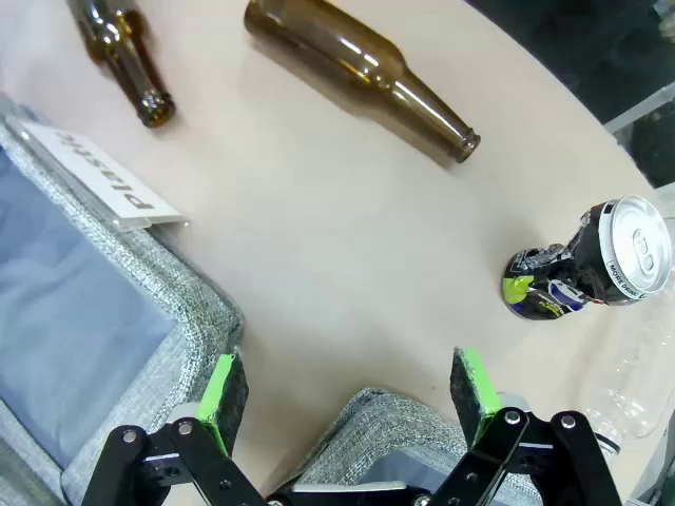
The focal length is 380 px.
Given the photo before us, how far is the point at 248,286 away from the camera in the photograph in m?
0.25

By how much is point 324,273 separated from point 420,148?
122mm

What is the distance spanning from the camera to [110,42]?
0.21 m

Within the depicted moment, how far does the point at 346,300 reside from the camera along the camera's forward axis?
260 millimetres

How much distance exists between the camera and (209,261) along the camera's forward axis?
0.820 ft

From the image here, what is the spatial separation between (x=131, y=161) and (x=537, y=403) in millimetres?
371

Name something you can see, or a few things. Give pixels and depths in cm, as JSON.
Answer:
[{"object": "dark can", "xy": [585, 265], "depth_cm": 17.8}]

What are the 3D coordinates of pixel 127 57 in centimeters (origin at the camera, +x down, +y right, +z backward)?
(-14.6, -15.2, -21.8)

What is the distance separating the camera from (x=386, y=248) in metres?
0.27

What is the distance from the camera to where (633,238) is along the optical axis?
6.15 inches

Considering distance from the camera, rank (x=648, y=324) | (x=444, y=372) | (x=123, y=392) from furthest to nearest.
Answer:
(x=648, y=324) → (x=444, y=372) → (x=123, y=392)

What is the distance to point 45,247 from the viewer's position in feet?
0.74

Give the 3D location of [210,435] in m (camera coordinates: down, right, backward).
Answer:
(0.046, -0.034, -0.089)

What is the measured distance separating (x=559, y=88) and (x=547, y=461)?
14.58 inches

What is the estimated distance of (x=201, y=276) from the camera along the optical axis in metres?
0.24

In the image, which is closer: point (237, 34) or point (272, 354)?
point (272, 354)

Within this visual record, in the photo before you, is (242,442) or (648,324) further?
(648,324)

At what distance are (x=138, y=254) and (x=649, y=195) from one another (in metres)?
0.47
